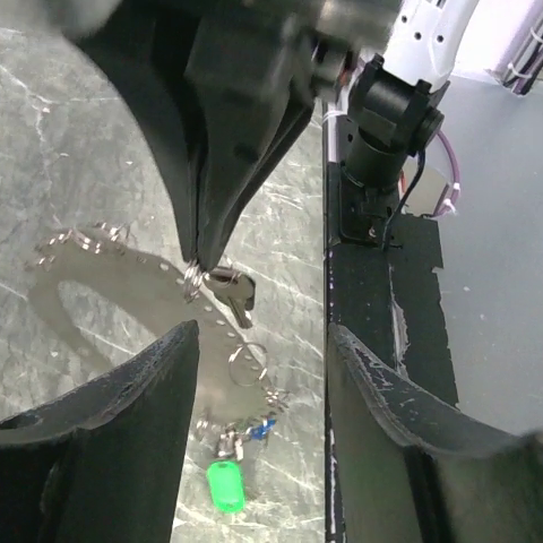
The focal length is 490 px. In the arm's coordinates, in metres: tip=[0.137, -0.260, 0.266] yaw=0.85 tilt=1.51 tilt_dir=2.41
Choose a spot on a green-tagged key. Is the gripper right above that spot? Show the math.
Green-tagged key: at (225, 480)
Going straight down, the gripper lands at: (222, 495)
Gap right in the picture: about 0.001 m
Gap up in the picture: about 0.009 m
Picture right, in the arm's axes = (cos(yaw), sin(yaw)) = (cos(0.85), sin(0.85)) = (0.660, 0.751)
Picture up, in the arm's axes = (-sin(yaw), cos(yaw)) = (-0.751, 0.660)
Move = gap right * picture right + gap up * picture up = 0.001 * (0.660, 0.751) + 0.009 * (-0.751, 0.660) = (-0.006, 0.007) m
Target = tip + move = (0.137, -0.260) + (-0.006, 0.007) = (0.131, -0.253) m
Length of the move = sqrt((-0.006)^2 + 0.007^2) = 0.009 m
Lined up (within 0.02 m)? 0.009 < 0.02, so yes
